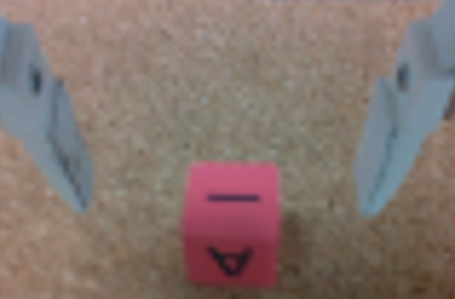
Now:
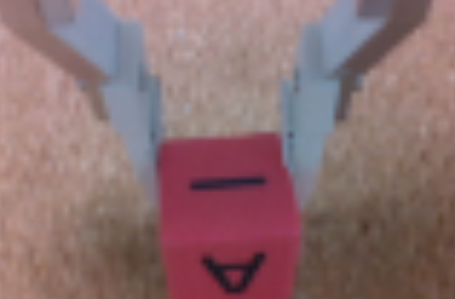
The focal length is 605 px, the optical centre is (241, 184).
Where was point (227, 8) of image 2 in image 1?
[247, 14]
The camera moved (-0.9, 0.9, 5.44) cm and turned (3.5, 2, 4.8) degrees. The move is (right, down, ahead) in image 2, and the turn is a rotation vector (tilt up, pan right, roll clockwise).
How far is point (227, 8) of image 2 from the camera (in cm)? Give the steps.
Same point in image 1: (247, 14)
Lens distortion: small
Corrected for the turn = (247, 14) rotated by (-3.5, -2, -4.8) degrees = (213, 54)
Parallax in y = 54 − 8 = 46 px
Pixels from centre = 54 − 184 = -130 px
Depth = (focal length × move down − pixels from centre × move ahead) / parallax = (605 × 0.9 − (-130) × 5.44) / 46 = (544.5 − (-707.2)) / 46 = 1251.7 / 46 = 27.2 cm
